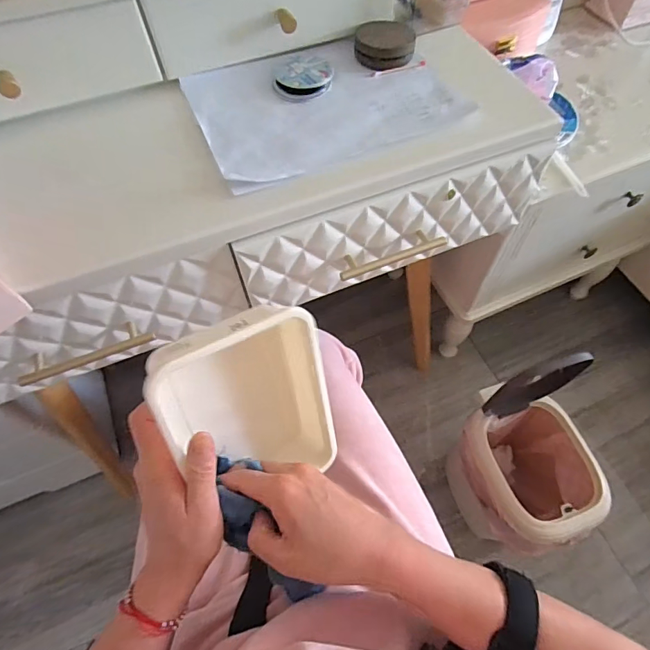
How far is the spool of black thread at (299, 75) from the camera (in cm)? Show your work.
Edge pixels: (273, 78), (333, 78)
True size: about 7.2 cm
Size in pixels = 333 - 273 = 60 px
Focal length: about 440 px
Depth = focal length * true size / size in pixels = 440 * 7.2 / 60 = 52.8 cm
